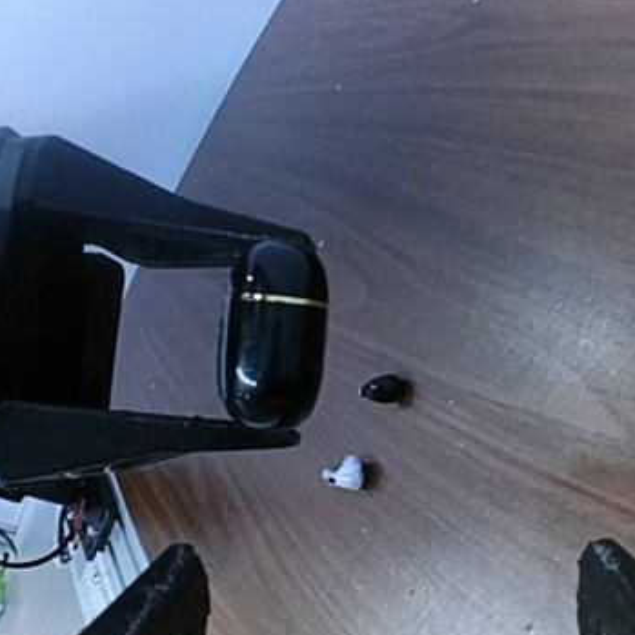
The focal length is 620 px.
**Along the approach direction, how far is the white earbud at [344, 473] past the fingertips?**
Approx. 16.2 cm.

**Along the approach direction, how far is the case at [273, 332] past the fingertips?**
Approx. 4.7 cm.

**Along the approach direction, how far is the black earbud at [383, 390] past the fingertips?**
Approx. 18.6 cm.

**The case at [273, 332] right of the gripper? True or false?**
False.

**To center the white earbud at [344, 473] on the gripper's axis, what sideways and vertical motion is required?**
Left: 2.1 cm; down: 13.2 cm.

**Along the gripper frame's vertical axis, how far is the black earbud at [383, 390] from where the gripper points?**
Down: 9.8 cm.

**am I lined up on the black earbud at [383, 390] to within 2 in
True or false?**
False.

